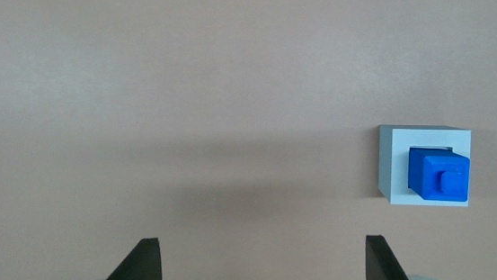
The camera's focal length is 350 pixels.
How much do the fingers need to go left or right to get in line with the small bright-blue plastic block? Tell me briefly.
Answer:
It comes to 163 mm right.
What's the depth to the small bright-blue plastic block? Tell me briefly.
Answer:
It's 352 mm away.
